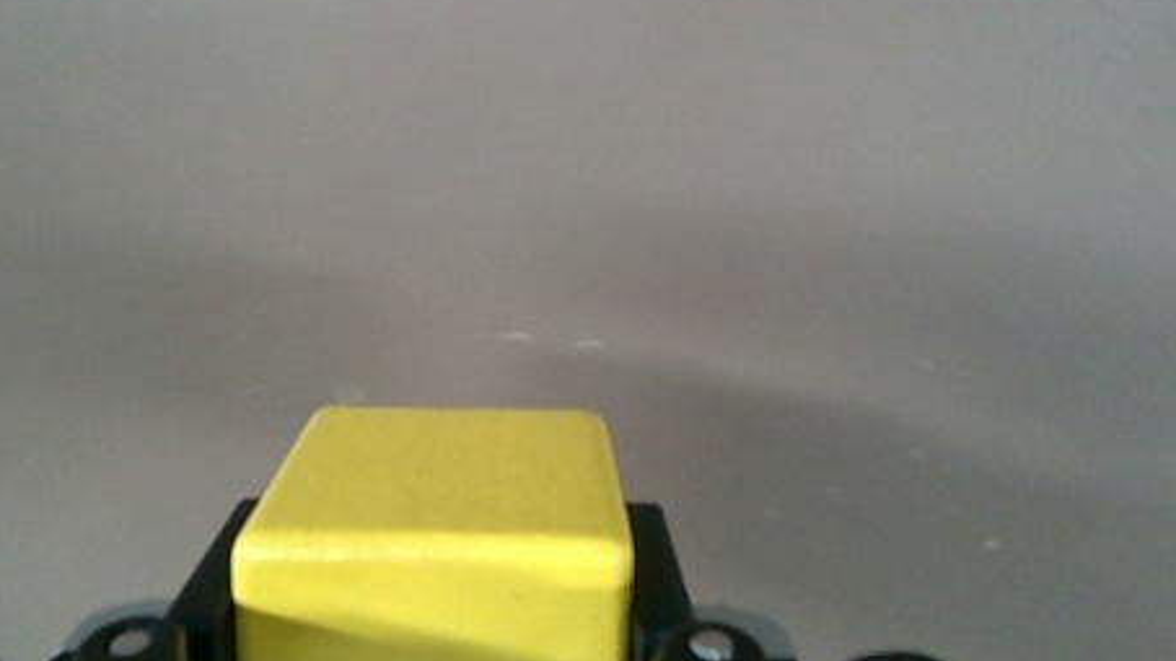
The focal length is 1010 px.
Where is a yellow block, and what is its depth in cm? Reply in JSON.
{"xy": [431, 558], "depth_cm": 12.3}
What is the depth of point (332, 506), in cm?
13.4
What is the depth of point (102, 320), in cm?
30.1
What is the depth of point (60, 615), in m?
0.322
